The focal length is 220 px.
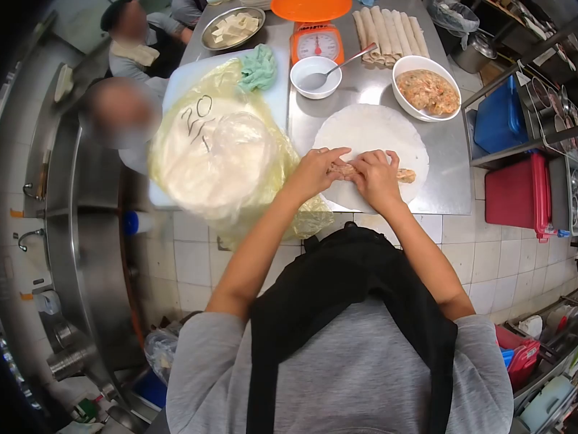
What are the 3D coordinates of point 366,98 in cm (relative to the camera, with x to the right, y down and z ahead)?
(41.1, -65.6, 104.0)

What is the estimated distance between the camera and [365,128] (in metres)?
0.426

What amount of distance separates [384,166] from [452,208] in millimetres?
217

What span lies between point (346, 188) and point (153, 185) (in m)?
0.444

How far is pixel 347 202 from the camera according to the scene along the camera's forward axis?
0.433 m

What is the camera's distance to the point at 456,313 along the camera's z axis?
0.766 feet

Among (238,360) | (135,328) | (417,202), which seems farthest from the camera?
(135,328)

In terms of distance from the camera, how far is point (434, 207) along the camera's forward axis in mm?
408

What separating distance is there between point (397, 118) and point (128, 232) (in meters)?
1.599

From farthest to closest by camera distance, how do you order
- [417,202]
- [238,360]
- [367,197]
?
[417,202]
[367,197]
[238,360]

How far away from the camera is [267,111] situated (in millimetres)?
427

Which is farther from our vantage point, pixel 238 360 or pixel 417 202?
pixel 417 202

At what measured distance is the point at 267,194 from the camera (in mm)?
423

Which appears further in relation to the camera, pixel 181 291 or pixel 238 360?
pixel 181 291

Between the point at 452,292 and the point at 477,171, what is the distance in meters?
1.424

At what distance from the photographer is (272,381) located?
0.567ft

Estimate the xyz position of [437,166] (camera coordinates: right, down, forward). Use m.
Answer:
(0.329, -0.114, 0.407)

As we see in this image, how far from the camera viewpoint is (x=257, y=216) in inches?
16.76

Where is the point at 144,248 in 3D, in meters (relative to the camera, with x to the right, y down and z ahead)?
(-1.113, 0.237, 1.417)

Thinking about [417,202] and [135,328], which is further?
[135,328]

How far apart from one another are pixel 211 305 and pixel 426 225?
1344 mm

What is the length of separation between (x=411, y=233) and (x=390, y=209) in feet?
0.179

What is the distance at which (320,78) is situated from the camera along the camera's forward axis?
413 mm
